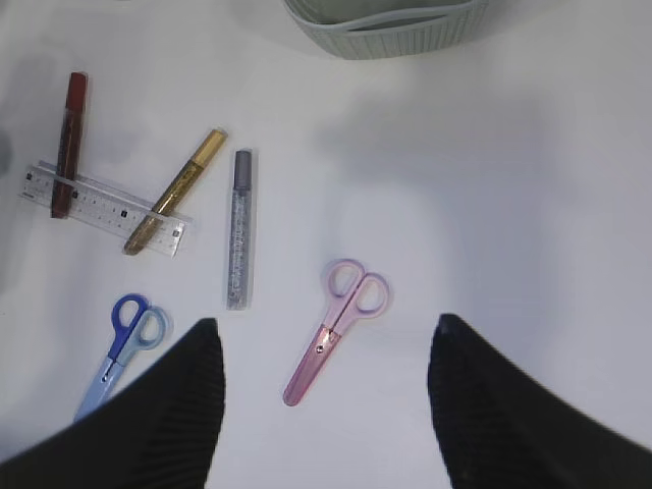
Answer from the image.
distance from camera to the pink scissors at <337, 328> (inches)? approximately 15.3 inches
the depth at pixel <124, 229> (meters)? approximately 0.427 meters
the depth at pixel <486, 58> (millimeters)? approximately 384 millimeters
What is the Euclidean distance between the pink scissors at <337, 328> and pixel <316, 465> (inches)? approximately 4.2 inches
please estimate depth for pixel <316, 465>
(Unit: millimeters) approximately 389 millimeters
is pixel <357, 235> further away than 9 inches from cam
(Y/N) Y
